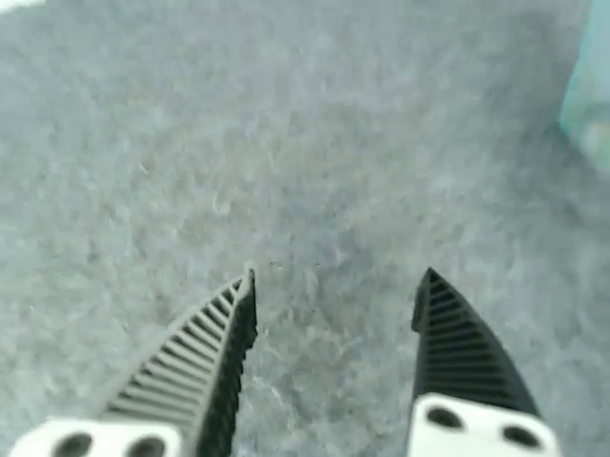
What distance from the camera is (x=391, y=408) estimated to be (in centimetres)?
21.6

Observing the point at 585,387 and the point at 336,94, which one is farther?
the point at 336,94

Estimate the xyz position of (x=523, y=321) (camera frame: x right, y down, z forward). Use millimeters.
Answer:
(118, 48, 231)

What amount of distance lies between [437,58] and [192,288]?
216mm

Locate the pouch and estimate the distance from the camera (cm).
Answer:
(590, 94), 27.7 cm

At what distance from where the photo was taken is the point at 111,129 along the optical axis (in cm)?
27.3

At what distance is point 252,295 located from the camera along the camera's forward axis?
124 mm

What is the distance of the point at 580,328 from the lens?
22.9cm

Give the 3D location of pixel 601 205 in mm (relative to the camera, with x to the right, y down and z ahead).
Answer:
(175, -15, 252)

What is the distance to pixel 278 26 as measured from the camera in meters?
0.299

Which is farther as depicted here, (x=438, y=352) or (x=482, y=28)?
(x=482, y=28)

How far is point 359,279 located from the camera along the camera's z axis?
0.238 m

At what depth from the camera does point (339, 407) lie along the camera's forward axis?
0.709 feet

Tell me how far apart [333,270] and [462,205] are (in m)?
0.087

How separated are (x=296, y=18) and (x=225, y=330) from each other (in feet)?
0.860

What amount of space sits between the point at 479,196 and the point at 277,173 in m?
0.121

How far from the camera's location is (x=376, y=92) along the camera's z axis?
0.280 metres

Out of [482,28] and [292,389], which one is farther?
[482,28]
